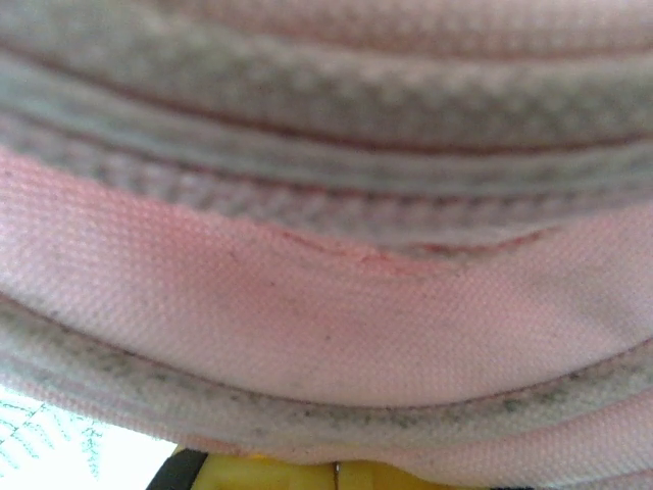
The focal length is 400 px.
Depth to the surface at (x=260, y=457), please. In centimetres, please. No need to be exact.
About 6 centimetres.

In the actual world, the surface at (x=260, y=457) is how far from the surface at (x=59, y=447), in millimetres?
About 93 millimetres.

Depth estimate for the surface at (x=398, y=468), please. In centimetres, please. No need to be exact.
About 6 centimetres.

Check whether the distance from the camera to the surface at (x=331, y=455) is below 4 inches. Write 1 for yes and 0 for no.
1

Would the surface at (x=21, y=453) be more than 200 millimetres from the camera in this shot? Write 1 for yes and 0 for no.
0

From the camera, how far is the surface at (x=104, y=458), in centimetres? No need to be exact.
About 12 centimetres.

